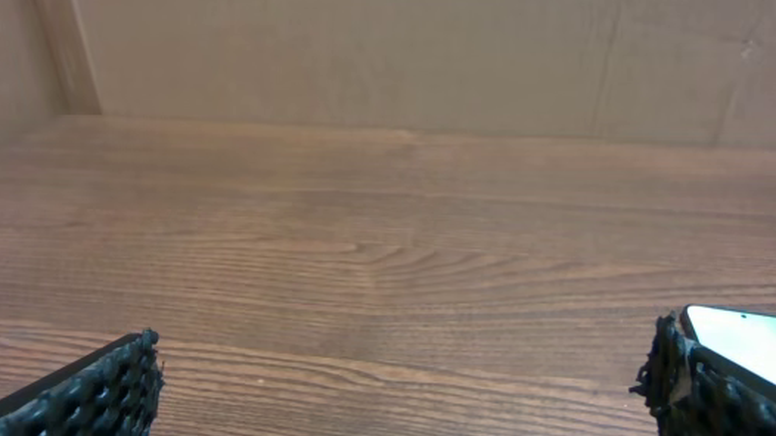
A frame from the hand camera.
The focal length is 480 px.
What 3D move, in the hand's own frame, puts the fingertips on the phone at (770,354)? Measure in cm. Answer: 23.9 to the right; 14.9 down; 15.1 forward
